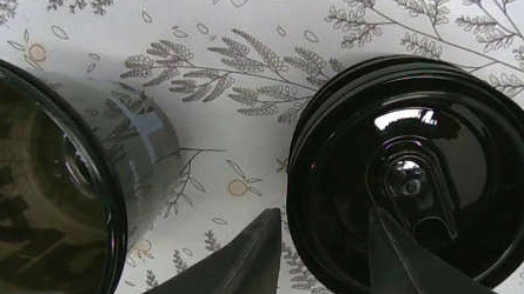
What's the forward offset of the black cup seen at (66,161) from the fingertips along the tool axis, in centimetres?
Roughly 5.2 cm.
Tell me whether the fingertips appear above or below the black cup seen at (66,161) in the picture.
Below.
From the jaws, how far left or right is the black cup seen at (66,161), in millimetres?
118 mm left.
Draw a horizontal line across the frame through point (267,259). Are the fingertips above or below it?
Above.
